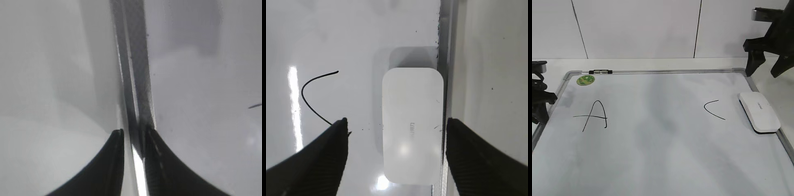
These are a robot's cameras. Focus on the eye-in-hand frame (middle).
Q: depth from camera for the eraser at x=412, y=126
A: Its depth is about 205 mm.
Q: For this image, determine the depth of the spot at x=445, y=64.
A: I'd estimate 220 mm.
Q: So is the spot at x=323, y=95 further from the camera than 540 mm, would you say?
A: no
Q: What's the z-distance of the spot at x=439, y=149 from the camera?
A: It's about 208 mm away.
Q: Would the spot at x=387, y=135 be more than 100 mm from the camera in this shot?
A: yes
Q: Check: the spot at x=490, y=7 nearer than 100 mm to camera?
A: no
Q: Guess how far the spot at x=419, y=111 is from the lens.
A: Its depth is about 201 mm.
